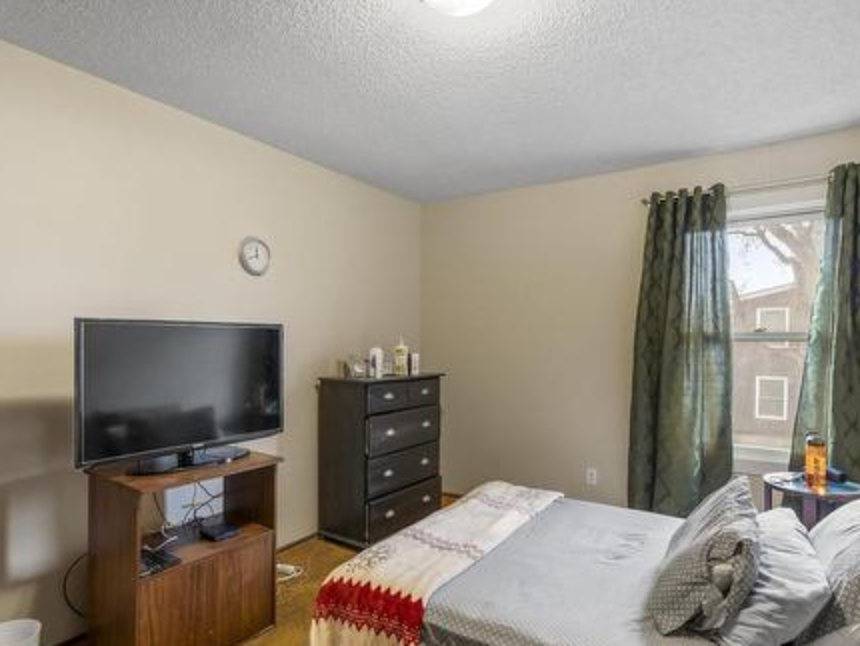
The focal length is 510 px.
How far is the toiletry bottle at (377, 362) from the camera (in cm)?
345.2
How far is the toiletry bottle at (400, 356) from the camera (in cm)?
365.8
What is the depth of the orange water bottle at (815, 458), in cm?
247.7
